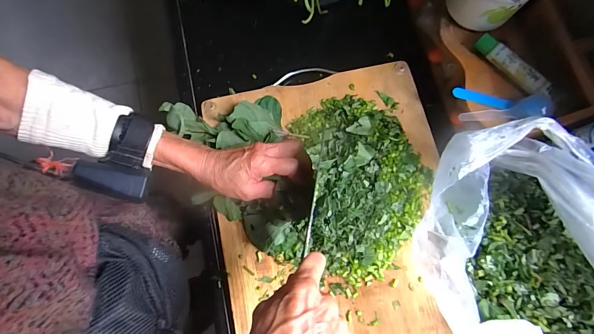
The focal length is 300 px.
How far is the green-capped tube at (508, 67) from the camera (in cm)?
39.4
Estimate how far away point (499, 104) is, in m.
0.38
